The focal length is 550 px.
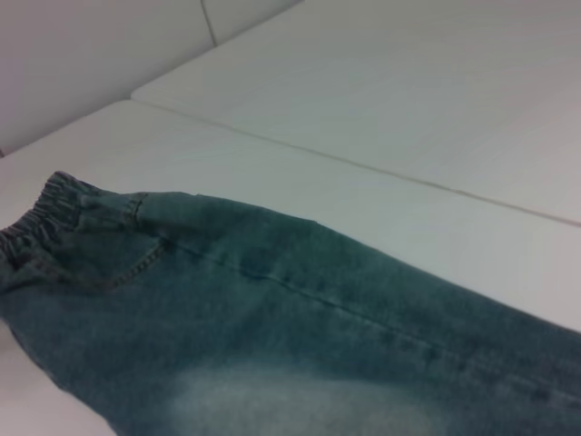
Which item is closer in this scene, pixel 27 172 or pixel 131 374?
pixel 131 374

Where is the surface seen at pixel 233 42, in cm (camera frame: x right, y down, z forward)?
(-11.0, -31.0, 96.8)

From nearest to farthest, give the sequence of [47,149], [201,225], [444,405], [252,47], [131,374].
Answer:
1. [444,405]
2. [131,374]
3. [201,225]
4. [47,149]
5. [252,47]

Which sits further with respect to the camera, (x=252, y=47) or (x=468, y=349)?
(x=252, y=47)

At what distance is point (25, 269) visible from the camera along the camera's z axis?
1.571 ft

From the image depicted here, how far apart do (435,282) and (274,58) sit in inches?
22.14

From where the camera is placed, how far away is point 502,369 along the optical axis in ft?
1.030

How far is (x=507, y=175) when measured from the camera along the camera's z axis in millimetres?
465

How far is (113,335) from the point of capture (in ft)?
1.323

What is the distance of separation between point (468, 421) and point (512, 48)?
1.715ft

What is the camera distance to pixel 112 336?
0.402 m

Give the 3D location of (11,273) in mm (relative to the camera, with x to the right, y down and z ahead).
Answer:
(-245, 47, 478)

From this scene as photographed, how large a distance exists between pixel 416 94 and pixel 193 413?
44.6cm

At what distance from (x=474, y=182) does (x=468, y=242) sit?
0.082 m

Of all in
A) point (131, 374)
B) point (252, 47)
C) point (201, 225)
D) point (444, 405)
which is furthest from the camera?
point (252, 47)

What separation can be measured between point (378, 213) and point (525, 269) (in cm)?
13.0

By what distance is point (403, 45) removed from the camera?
2.509 ft

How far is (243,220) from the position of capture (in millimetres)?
451

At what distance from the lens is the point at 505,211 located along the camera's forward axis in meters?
0.428

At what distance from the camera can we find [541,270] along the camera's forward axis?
370mm

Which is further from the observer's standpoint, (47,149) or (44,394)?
(47,149)

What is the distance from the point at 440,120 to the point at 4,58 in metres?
0.553

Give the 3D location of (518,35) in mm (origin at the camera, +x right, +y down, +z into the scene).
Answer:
(281, -232, 702)
